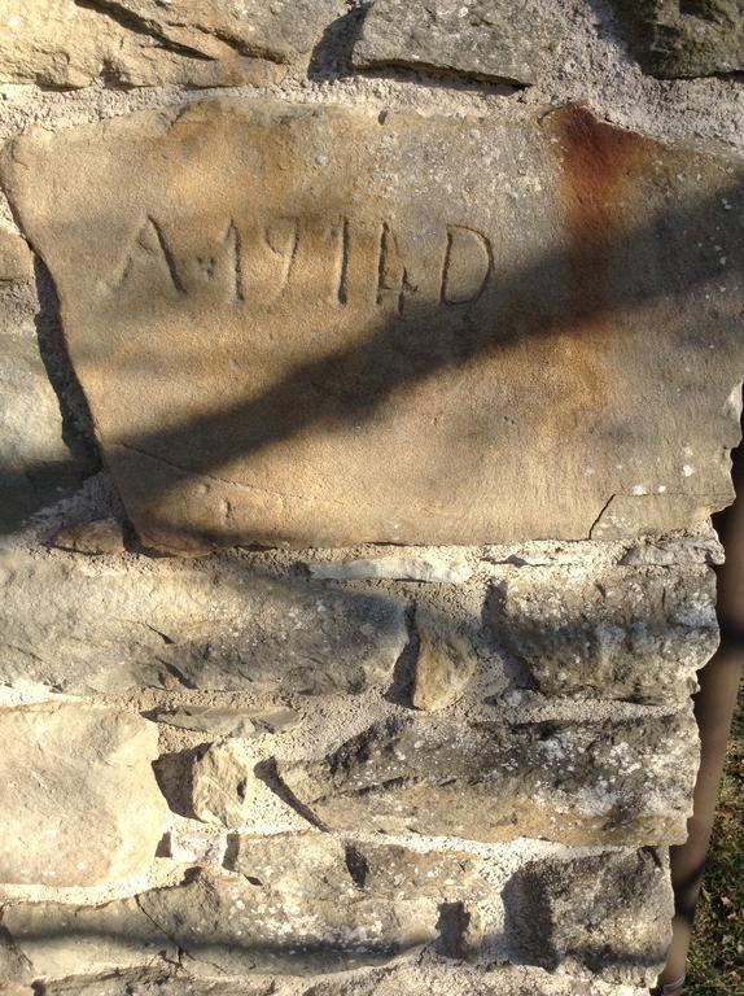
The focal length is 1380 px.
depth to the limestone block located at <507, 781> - 103 cm
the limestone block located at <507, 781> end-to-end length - 31 cm
